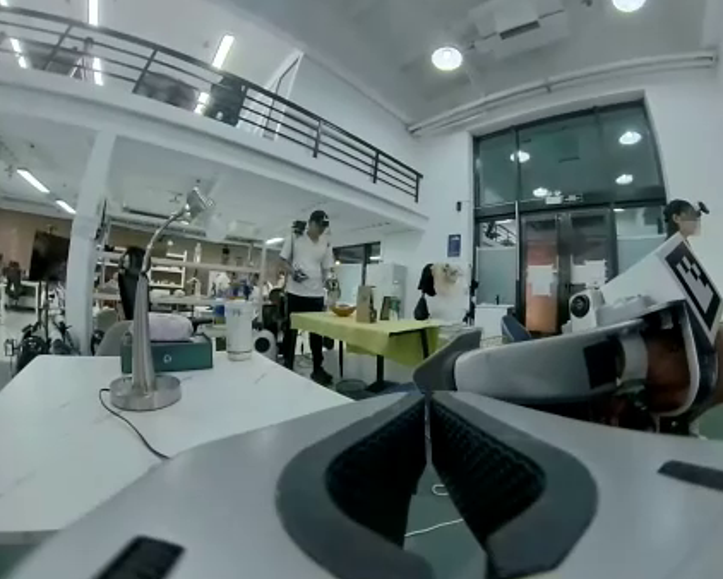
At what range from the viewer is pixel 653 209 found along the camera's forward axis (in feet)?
7.292

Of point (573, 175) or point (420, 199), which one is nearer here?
point (573, 175)

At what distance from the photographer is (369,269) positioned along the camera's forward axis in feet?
18.798

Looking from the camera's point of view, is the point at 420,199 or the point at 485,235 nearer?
the point at 485,235

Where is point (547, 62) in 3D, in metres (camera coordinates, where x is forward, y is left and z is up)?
(2.709, -2.952, 3.940)

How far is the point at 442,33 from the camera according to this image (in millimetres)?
2985

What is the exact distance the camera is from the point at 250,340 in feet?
2.708

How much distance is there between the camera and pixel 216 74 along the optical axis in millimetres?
2697

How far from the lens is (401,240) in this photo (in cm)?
565.4

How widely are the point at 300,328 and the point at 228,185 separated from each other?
2.653m

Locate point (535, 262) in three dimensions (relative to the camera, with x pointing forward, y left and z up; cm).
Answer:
(373.1, -292.8, 42.6)

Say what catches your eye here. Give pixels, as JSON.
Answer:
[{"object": "slim silver desk lamp", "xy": [144, 389]}, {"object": "railed balcony", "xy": [187, 72]}]

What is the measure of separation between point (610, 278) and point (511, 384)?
4.527 metres

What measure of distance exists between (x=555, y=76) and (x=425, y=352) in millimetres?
4857

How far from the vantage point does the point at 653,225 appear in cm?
224.5

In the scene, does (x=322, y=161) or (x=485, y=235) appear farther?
(x=485, y=235)

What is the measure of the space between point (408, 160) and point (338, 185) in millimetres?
2201

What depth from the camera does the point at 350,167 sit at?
418.3 centimetres
